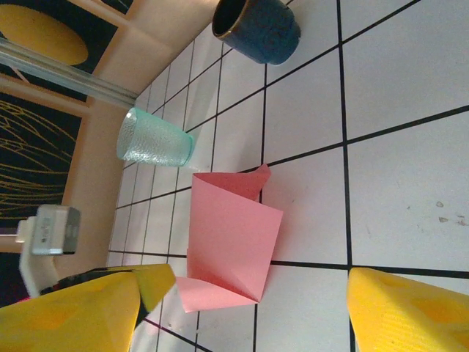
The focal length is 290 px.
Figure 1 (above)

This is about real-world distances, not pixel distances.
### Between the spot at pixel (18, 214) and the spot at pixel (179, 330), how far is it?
49.4 cm.

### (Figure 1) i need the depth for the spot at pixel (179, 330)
37.2 cm.

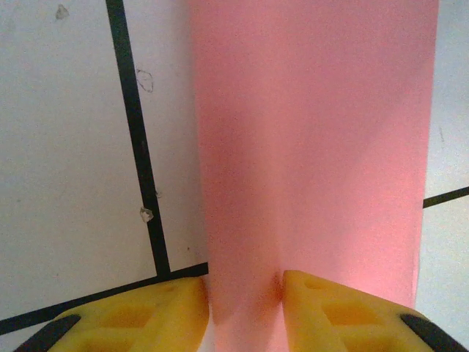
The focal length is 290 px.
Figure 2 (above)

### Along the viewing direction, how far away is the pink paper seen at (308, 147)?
9.3 cm.

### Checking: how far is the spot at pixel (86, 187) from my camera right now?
7.3 cm.

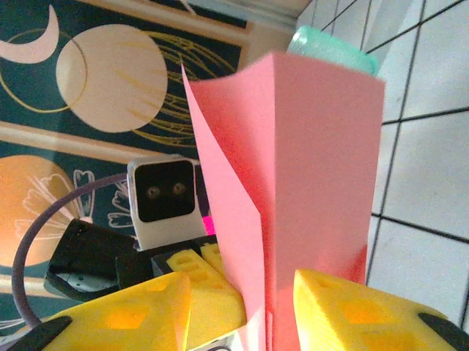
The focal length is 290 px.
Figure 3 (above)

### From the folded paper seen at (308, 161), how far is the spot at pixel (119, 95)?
67.4 cm.

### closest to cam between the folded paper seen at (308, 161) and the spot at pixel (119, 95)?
The folded paper seen at (308, 161).

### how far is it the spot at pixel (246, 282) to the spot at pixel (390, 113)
27.1 cm.

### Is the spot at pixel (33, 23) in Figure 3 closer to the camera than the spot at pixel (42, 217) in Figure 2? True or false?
False.

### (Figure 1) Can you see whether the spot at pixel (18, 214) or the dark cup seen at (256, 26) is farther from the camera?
The spot at pixel (18, 214).

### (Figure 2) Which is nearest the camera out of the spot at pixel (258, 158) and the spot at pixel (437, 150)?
The spot at pixel (258, 158).

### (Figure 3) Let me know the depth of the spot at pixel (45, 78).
64.6 cm.

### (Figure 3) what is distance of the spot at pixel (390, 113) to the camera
31.1 cm.

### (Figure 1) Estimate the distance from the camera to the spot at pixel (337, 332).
21.1 cm.

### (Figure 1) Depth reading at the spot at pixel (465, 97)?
18.1 cm.

